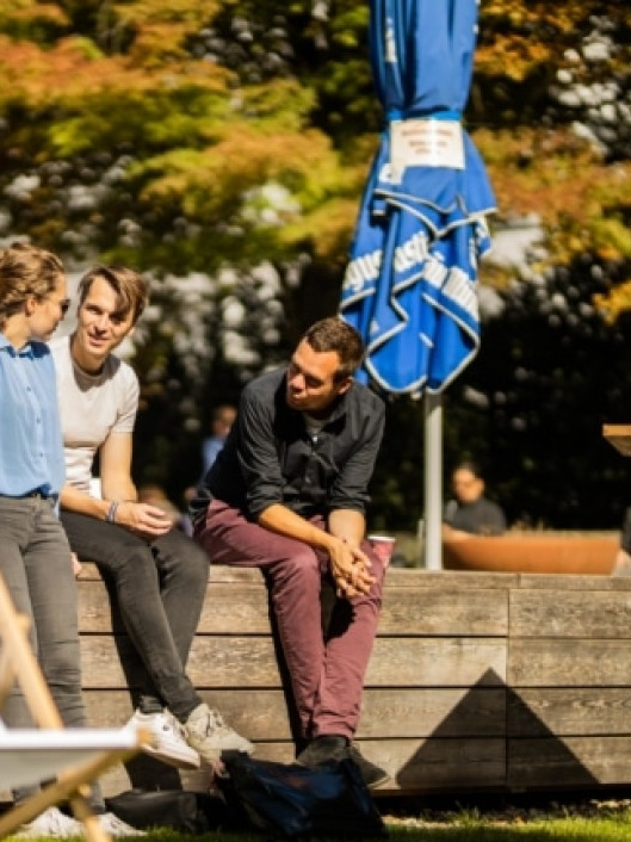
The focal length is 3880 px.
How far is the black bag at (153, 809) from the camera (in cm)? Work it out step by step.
Edge pixels: (108, 809), (208, 813)
Actual span ~ 32.0 cm
Span in the image = sqrt((208 - 108)**2 + (813 - 809)**2) = 100 px
Depth = focal length * actual span / span in the image = 3880 * 32.0 / 100 = 1241.6 cm
